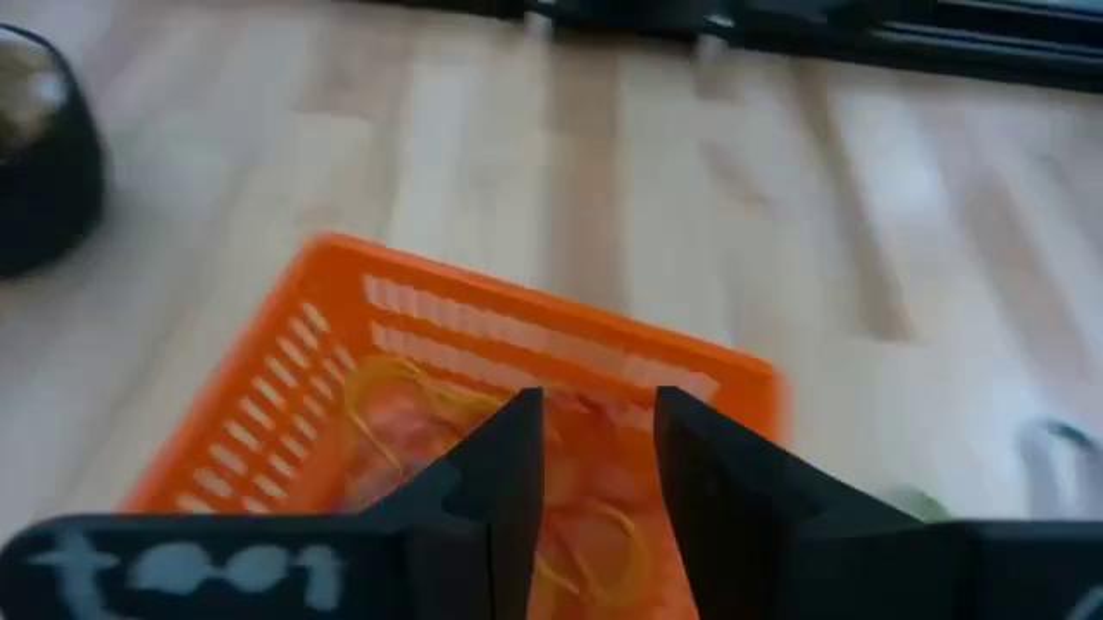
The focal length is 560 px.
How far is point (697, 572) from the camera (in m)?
0.085
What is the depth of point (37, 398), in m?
0.196
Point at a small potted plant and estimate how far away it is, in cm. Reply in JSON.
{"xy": [52, 154], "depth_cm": 19.5}
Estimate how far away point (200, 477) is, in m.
0.145
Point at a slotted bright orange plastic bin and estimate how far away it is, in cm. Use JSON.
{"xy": [366, 300], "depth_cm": 19.1}
